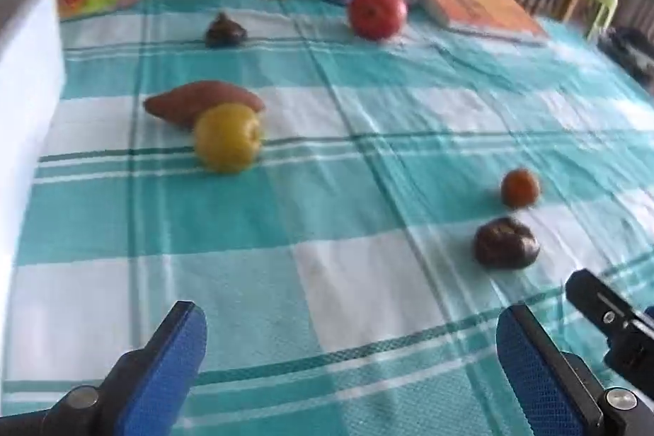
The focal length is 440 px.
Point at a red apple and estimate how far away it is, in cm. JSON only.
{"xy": [377, 12], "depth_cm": 46.7}
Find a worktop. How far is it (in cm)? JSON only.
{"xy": [326, 162], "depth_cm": 32.6}
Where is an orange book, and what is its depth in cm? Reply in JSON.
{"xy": [485, 12], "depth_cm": 61.1}
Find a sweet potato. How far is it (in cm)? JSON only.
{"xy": [202, 102], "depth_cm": 30.3}
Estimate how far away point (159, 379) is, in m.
0.08
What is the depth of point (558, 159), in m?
0.41
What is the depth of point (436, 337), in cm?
24.0
